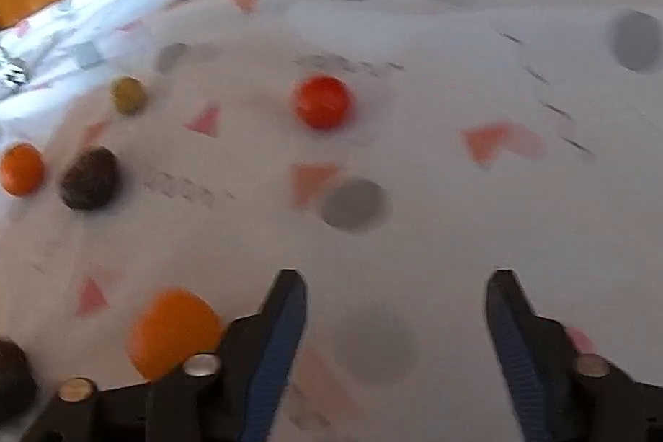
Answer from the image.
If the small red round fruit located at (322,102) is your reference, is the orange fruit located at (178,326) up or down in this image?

Down.

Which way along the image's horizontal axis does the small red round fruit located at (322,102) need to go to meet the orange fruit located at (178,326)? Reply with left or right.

Left.

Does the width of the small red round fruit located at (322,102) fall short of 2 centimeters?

No.

